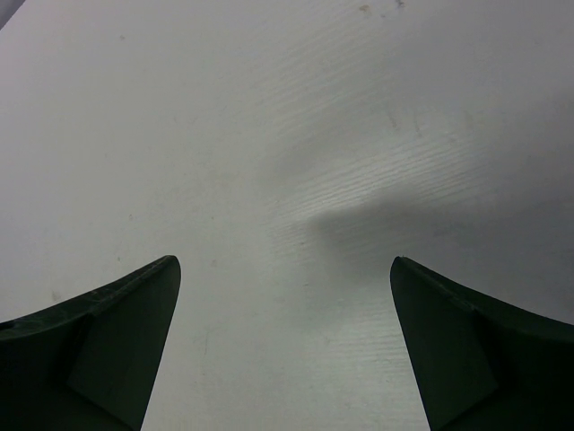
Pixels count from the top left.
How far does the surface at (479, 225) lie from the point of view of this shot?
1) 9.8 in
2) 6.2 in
2)
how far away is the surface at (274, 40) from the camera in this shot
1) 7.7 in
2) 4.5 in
1)
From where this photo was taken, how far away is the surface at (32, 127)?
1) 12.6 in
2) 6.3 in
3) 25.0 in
1)
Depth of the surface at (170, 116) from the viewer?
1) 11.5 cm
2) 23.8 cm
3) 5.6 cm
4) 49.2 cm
2)
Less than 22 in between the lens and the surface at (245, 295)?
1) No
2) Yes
2)
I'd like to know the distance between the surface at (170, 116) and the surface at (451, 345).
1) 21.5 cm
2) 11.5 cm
1)
